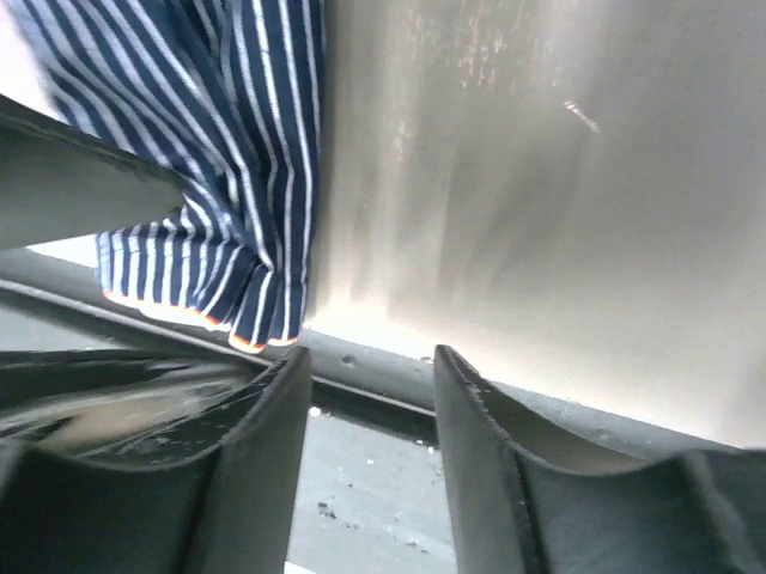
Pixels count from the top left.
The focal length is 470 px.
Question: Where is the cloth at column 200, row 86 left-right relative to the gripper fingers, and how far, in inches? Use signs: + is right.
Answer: -1.9

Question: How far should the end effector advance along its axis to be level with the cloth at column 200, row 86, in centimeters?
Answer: 5.0

